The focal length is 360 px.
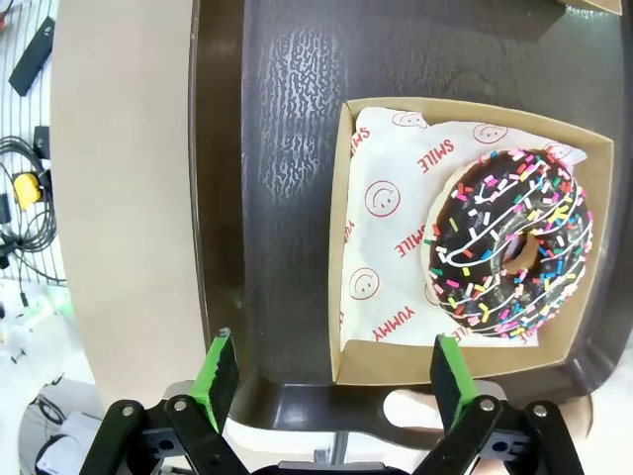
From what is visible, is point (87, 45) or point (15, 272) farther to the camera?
point (15, 272)

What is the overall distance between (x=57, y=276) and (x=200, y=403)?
0.689 metres

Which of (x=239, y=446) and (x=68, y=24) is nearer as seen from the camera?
(x=68, y=24)

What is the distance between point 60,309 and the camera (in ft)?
1.980

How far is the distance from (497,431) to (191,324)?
0.430m

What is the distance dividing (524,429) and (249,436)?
0.517 m

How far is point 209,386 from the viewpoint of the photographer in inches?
4.50

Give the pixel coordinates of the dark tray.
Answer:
(266, 198)

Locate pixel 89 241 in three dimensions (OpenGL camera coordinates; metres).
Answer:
(-0.306, 0.005, -0.415)

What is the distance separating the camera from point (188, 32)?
1.110 feet

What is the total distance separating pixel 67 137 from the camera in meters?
0.370

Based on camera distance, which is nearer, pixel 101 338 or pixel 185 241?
pixel 185 241

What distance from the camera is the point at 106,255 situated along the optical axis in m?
0.422

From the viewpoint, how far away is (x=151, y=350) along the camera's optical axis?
0.468 metres

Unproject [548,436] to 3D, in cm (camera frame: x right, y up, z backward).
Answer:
(6.5, -5.4, -7.6)

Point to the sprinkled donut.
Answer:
(508, 243)

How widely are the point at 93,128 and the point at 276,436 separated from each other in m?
0.513

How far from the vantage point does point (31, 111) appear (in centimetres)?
48.3

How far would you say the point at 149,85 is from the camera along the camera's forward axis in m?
0.356
